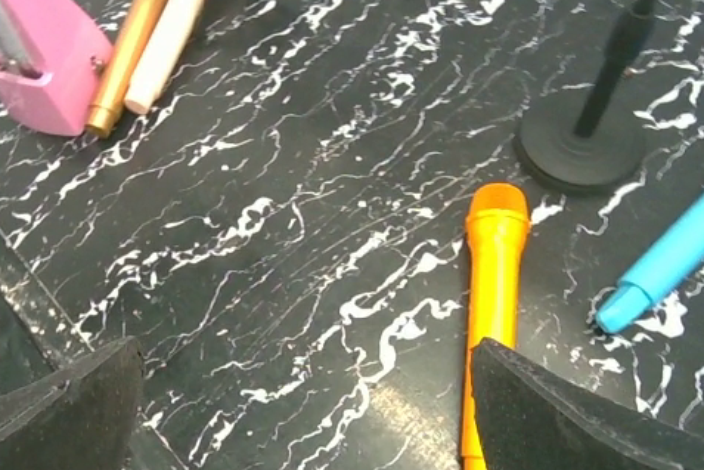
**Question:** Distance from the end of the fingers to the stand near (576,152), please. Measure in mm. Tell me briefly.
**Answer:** Approximately 432 millimetres.

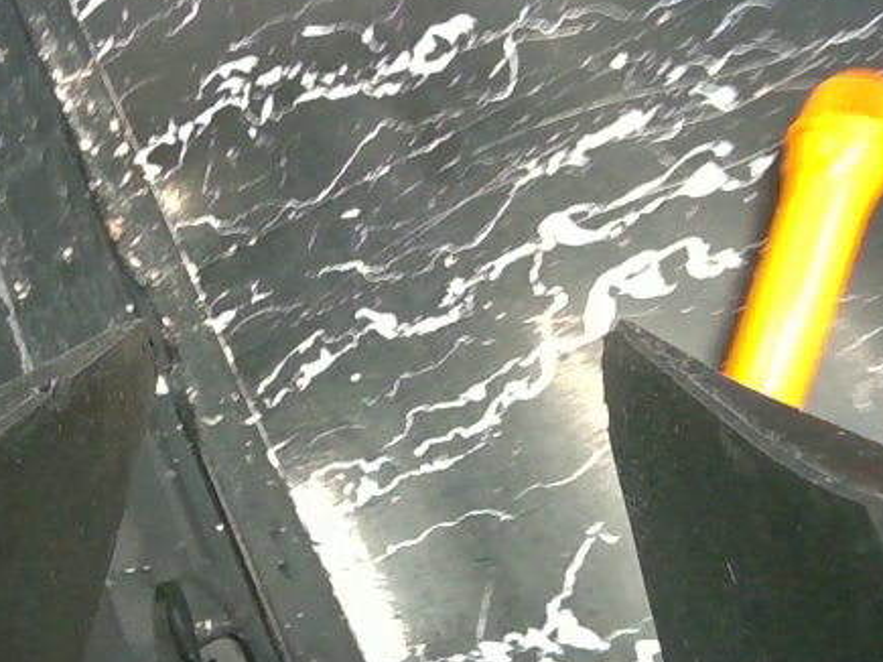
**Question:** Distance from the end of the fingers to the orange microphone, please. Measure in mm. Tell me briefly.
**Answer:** Approximately 295 millimetres.

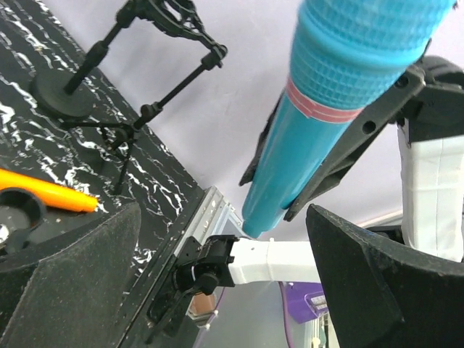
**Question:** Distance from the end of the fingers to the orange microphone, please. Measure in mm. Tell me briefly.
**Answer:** Approximately 368 millimetres.

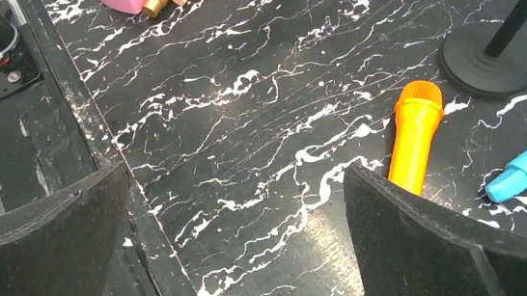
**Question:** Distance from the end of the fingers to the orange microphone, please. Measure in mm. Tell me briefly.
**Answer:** Approximately 313 millimetres.

